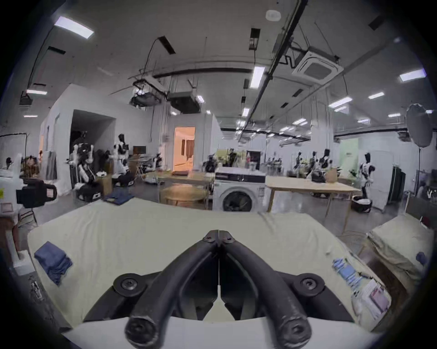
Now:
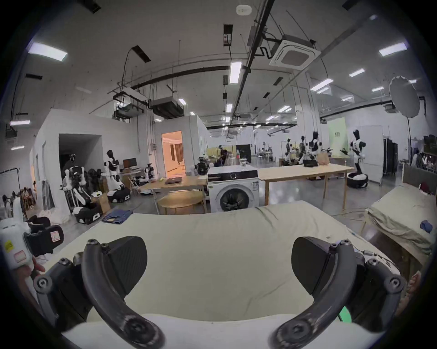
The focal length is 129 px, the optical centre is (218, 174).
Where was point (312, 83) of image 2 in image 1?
[331, 99]
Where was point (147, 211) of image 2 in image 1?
[148, 198]
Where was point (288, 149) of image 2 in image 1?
[298, 163]
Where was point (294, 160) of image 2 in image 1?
[302, 174]
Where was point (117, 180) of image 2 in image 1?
[124, 164]
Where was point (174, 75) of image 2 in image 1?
[195, 70]
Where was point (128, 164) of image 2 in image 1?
[137, 151]
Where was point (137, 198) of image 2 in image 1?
[140, 185]
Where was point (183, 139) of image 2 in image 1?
[195, 136]
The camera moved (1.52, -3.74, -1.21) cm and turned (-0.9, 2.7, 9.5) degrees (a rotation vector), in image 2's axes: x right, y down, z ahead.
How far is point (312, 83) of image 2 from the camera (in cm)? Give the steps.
In image 1: (331, 99)
Lens distortion: too large to triangulate
Estimated depth ≈ 475.4 cm
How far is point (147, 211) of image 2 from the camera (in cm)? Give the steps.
In image 1: (148, 198)
Lens distortion: too large to triangulate
Estimated depth ≈ 249.8 cm
